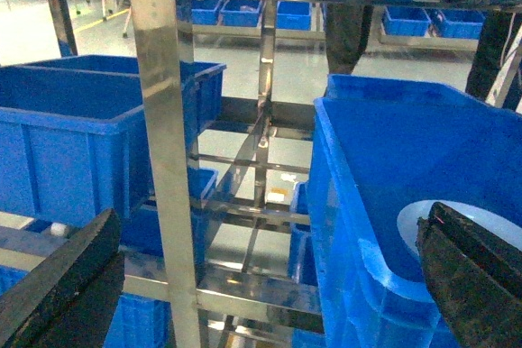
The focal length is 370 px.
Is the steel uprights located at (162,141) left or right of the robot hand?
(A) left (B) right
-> (A) left
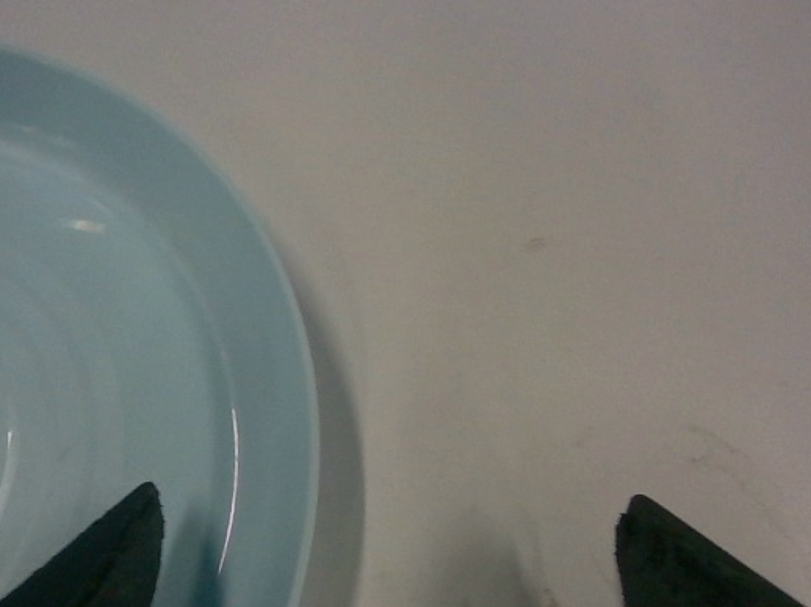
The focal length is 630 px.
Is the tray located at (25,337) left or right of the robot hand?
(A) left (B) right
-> (A) left
